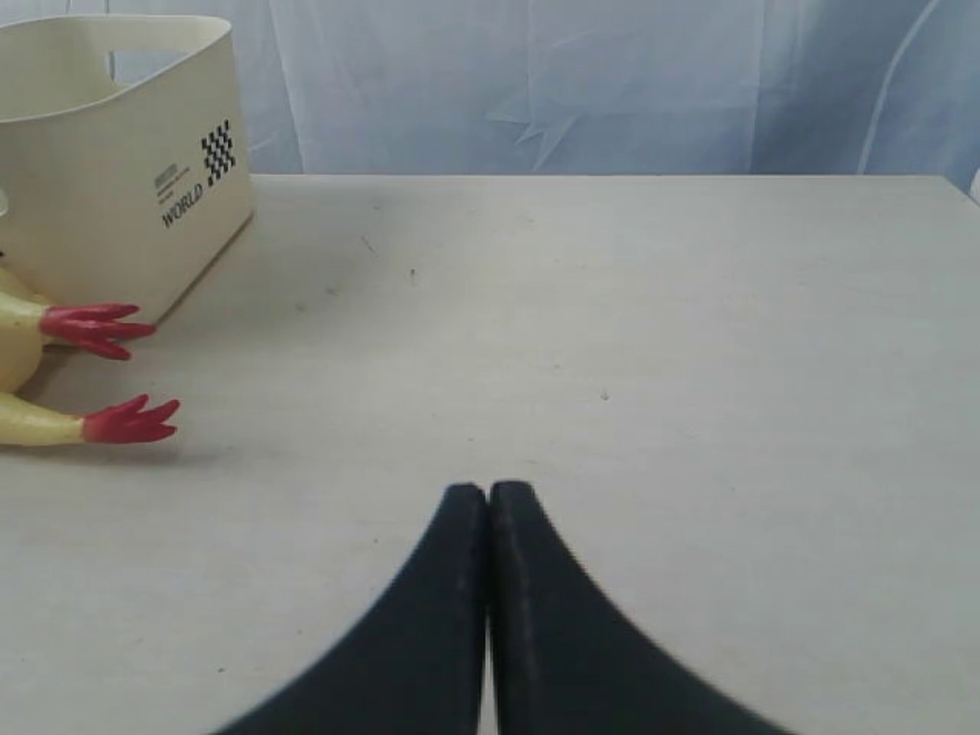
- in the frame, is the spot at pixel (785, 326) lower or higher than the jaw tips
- Higher
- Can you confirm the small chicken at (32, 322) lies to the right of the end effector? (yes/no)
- No
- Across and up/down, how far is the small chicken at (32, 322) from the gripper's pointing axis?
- Left: 21.1 cm / down: 4.5 cm
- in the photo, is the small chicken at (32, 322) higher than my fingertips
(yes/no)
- Yes
